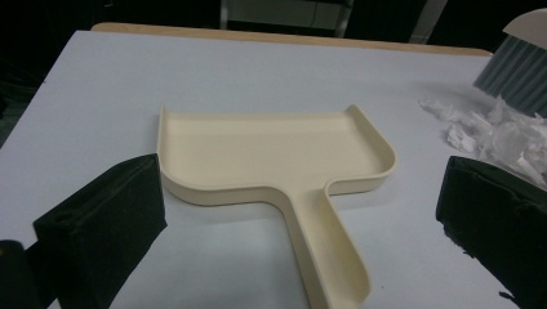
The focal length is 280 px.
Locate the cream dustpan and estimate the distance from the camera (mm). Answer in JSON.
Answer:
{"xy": [274, 155], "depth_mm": 219}

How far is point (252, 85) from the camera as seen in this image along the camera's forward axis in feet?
0.985

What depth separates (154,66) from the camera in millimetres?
299

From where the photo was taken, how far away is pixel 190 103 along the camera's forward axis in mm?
258

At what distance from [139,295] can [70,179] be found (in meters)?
0.093

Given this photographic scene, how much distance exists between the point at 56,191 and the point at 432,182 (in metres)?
0.267

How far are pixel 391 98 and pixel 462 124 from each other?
0.267 ft

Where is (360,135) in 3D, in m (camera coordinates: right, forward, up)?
(0.077, 0.249, 0.017)

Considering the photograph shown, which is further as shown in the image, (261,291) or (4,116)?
(4,116)

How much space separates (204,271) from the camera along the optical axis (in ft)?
0.477

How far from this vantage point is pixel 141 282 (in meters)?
0.137

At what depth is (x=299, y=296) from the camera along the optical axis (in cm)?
14.3

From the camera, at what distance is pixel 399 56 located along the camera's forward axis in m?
0.451

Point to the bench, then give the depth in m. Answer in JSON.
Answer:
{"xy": [97, 83], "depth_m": 0.260}

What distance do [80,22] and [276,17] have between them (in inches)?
40.79

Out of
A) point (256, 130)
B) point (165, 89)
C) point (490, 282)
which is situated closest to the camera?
point (490, 282)

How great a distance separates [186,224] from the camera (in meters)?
0.164

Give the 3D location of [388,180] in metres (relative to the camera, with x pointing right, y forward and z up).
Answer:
(0.091, 0.220, -0.021)

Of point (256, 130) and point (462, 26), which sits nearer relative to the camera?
point (256, 130)
